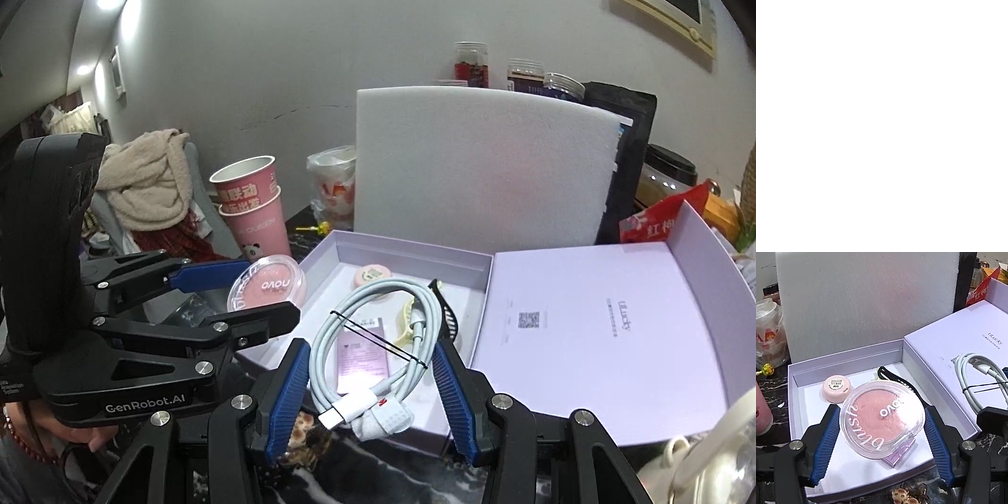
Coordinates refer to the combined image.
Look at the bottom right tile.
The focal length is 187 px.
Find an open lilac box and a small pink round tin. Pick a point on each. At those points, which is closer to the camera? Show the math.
Open lilac box: pixel (840, 478), depth ≈ 20.8 cm
Small pink round tin: pixel (836, 388), depth ≈ 29.9 cm
Comparison: 20.8 < 29.9
Closer to the camera: open lilac box
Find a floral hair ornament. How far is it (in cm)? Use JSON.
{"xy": [907, 500], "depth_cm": 16.0}
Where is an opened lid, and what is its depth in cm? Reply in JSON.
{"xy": [988, 349], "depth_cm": 27.6}
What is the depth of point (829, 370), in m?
0.33
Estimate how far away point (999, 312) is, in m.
0.33
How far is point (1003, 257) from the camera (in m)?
0.56
